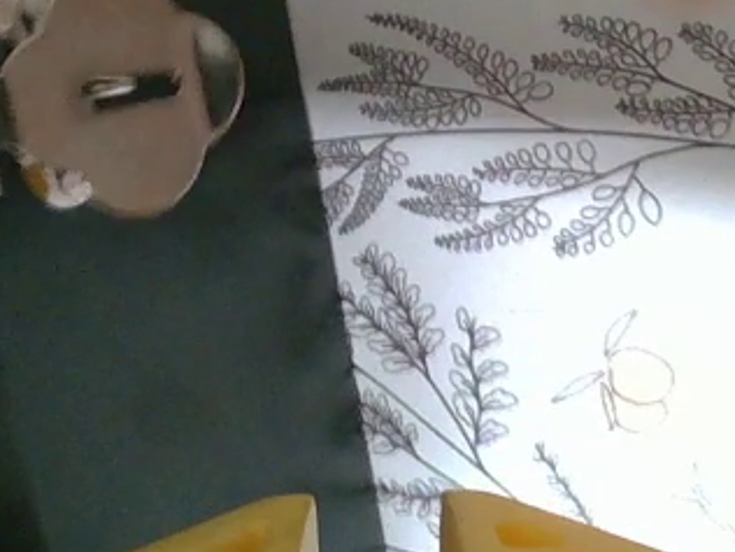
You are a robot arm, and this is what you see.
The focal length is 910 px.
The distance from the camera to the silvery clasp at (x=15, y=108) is 3.2 in.
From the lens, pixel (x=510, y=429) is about 5.7 in away.
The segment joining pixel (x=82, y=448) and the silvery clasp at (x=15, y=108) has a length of 1.4 in.
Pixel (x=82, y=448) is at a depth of 3.8 in.
